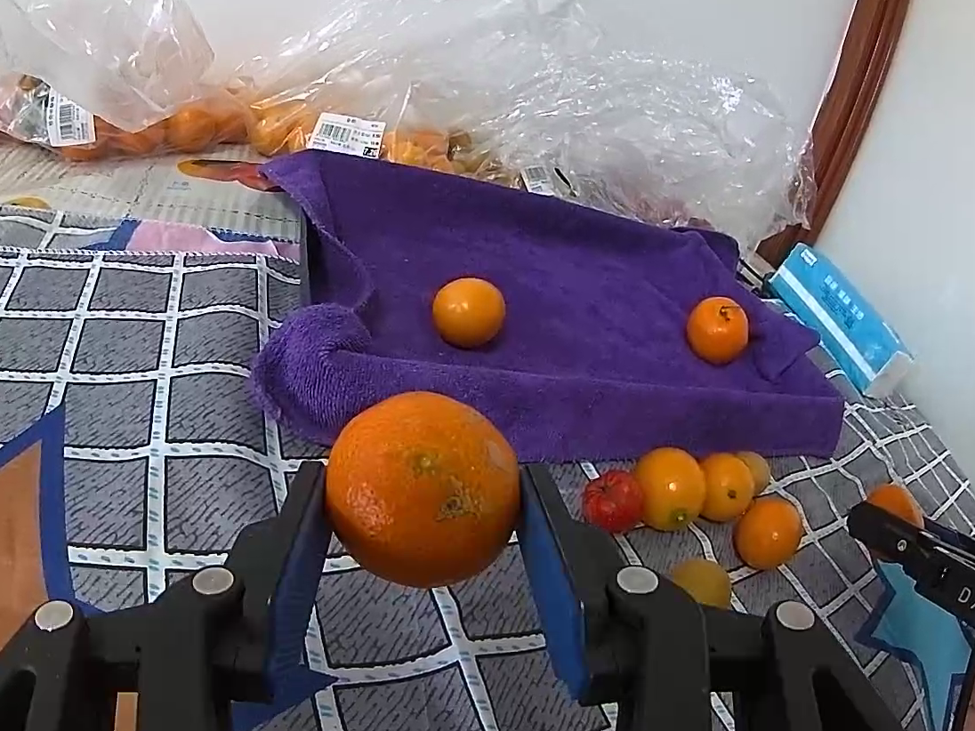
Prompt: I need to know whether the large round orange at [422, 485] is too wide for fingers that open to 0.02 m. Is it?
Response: Yes.

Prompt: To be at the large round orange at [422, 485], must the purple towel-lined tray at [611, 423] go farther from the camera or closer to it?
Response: Closer.

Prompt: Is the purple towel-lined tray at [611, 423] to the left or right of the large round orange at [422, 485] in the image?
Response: Right.

